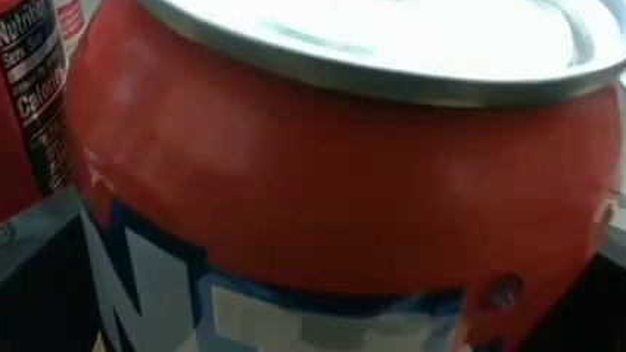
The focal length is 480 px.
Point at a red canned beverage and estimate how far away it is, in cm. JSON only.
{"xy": [345, 134], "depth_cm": 4.7}
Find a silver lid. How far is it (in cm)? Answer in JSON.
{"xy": [482, 49], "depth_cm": 5.3}
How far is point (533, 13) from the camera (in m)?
0.06
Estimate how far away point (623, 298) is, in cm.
6.1
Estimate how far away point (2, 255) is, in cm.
6.5
